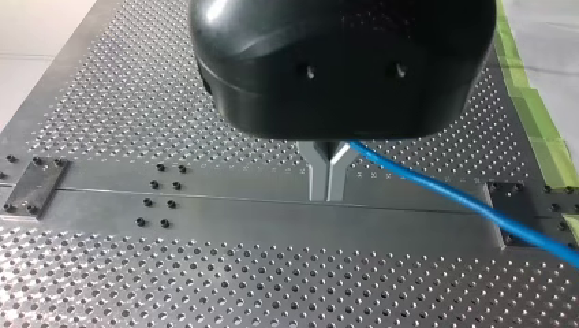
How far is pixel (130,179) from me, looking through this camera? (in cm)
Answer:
56.4 cm
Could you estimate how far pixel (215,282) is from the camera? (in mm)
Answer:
470 mm
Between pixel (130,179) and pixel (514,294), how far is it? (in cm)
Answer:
49.5 cm
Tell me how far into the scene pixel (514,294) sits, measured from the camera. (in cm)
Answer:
46.8 cm
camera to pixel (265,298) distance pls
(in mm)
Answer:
459 mm
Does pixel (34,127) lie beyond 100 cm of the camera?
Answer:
No
